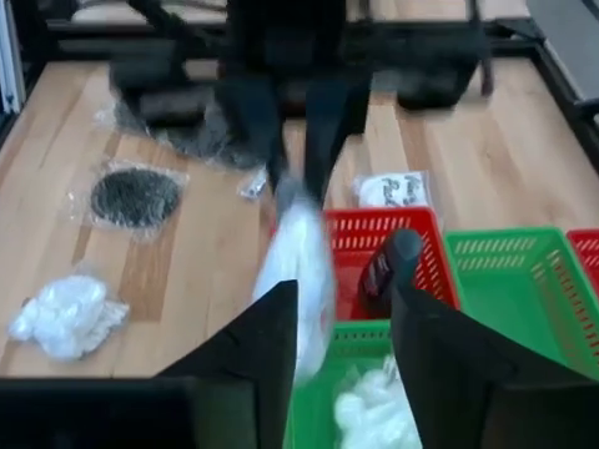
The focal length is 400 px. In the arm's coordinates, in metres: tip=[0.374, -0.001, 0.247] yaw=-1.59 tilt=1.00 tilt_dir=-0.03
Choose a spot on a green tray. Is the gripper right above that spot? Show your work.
Green tray: pixel (525, 292)
Going straight down, the gripper lands at: (314, 443)
Error right in the picture ≈ 0.207 m
Error up in the picture ≈ 0.131 m
Picture right, in the arm's axes = (cos(yaw), sin(yaw)) = (cos(-1.59), sin(-1.59)) = (-0.019, -1.000)
Picture up, in the arm's axes = (-sin(yaw), cos(yaw)) = (1.000, -0.019)
Move = error right · picture right + error up · picture up = 0.207 · (-0.019, -1.000) + 0.131 · (1.000, -0.019) = (0.127, -0.209) m
New position = tip + move = (0.374, -0.001) + (0.127, -0.209) = (0.501, -0.210) m
Length of the move = √(0.127² + (-0.209)²) = 0.245 m
Lined up (within 0.02 m)? 0.245 ≥ 0.02, so no
